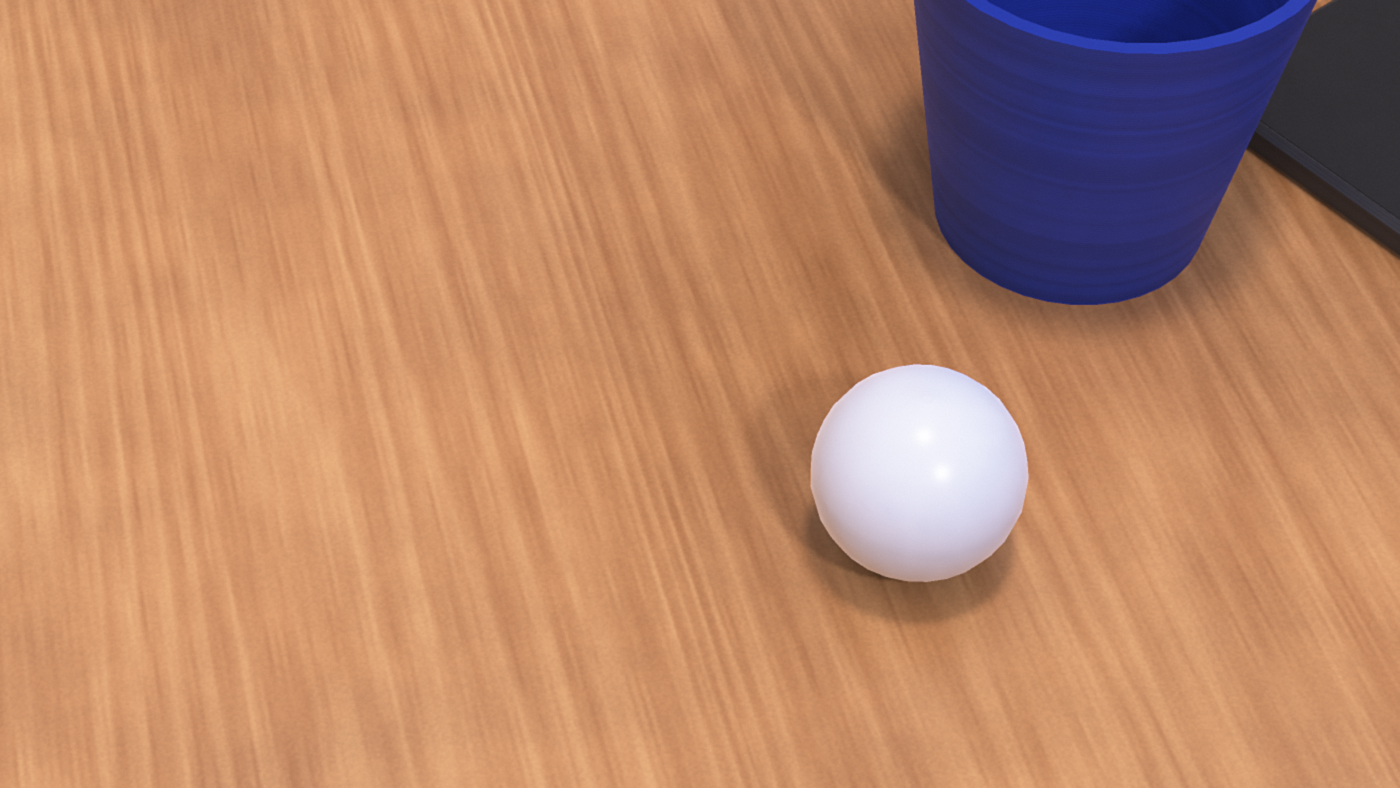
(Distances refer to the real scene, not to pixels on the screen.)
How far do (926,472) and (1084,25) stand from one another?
0.142 meters

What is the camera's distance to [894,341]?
0.503 m

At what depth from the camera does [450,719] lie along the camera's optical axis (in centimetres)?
43.8

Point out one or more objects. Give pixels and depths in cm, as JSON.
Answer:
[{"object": "ball", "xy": [919, 473], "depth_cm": 43.3}]

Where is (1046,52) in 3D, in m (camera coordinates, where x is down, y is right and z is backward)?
(-0.062, 0.063, -0.451)

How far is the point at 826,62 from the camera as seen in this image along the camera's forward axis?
1.844ft

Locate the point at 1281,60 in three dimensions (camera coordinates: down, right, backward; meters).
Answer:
(-0.063, 0.110, -0.469)

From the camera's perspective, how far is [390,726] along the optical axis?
43.7 centimetres

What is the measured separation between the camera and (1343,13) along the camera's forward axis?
0.564 m

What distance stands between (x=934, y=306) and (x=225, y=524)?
0.151m

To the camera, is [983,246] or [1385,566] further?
[983,246]

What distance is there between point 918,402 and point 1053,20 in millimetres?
129

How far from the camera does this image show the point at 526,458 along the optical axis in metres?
0.480

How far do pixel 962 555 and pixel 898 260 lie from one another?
0.317ft

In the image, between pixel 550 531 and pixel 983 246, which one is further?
pixel 983 246

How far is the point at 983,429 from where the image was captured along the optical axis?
1.436 ft

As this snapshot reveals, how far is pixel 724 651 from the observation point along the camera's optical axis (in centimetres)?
44.9

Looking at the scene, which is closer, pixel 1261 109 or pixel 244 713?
pixel 244 713
